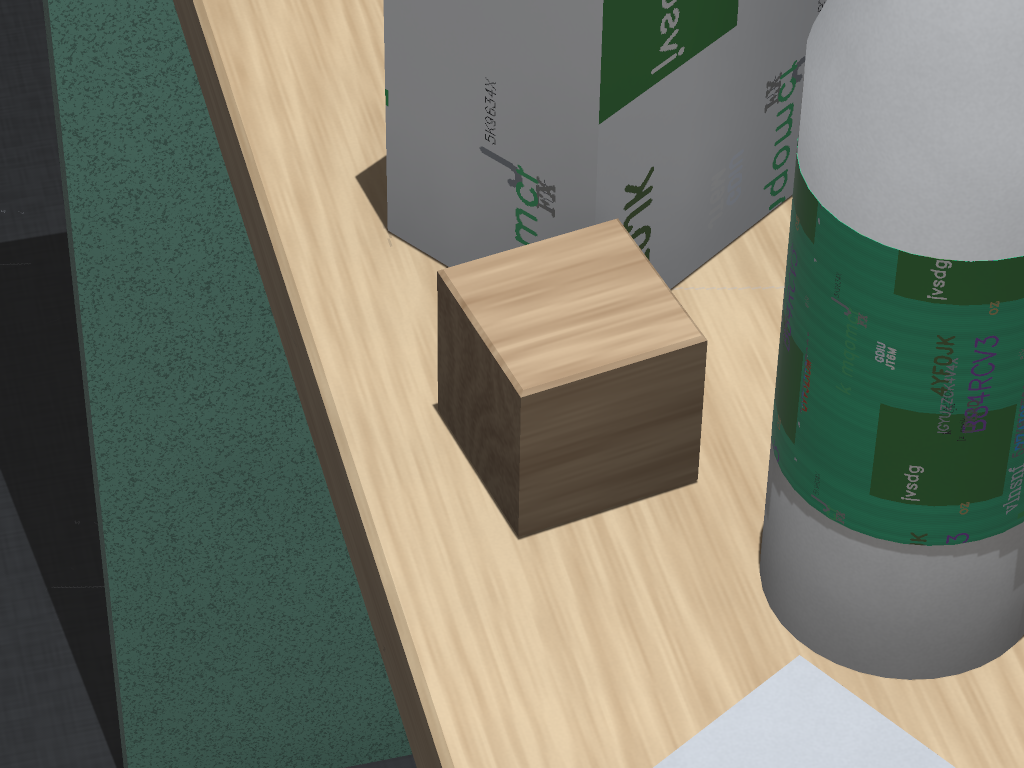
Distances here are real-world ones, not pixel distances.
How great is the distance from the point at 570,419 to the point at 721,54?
0.10 meters

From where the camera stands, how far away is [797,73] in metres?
0.77

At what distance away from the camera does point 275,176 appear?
0.81 m

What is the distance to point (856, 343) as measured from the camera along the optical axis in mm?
632

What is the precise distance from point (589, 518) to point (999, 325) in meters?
0.13

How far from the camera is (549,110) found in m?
0.72

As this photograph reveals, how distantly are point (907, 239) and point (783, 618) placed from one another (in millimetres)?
117

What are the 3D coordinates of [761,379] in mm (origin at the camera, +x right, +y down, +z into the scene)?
(57, -1, 754)

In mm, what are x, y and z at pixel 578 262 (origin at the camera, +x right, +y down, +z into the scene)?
(14, -26, 717)

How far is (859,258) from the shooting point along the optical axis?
0.62m

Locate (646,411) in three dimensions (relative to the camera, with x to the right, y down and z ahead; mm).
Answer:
(29, 6, 707)

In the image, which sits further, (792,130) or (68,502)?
(68,502)

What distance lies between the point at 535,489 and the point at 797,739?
110mm

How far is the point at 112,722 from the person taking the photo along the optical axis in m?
1.53

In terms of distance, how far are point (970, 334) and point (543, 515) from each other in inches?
5.01

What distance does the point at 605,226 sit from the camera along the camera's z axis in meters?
0.73

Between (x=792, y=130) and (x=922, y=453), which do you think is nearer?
(x=922, y=453)

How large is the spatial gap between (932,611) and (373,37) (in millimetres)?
248

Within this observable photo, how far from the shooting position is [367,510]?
2.373 ft

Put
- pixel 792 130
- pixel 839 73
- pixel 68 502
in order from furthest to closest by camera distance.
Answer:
pixel 68 502 → pixel 792 130 → pixel 839 73

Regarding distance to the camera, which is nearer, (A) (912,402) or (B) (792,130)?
(A) (912,402)

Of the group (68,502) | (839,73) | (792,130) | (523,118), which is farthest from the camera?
(68,502)

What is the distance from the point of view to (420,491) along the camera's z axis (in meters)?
0.73
